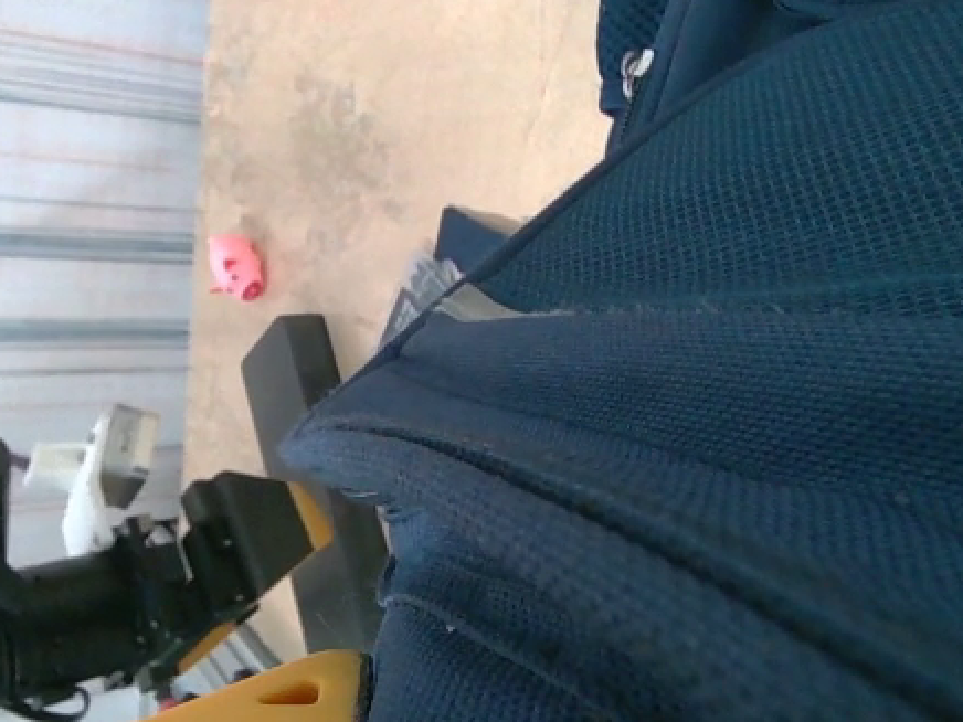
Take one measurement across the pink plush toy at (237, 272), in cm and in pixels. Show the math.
Physical size: about 4.2 cm
Endpoints: (234, 235), (240, 299)
Size in pixels = sqrt((240 - 234)^2 + (299 - 235)^2) = 64 px
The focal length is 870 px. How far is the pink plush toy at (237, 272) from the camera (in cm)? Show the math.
Depth = focal length * physical size / size in pixels = 870 * 4.2 / 64 = 57.1 cm
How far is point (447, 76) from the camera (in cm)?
39.9
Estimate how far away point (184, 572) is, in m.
0.385
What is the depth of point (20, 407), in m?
0.696
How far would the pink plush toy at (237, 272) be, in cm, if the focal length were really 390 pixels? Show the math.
Depth = focal length * physical size / size in pixels = 390 * 4.2 / 64 = 25.6 cm
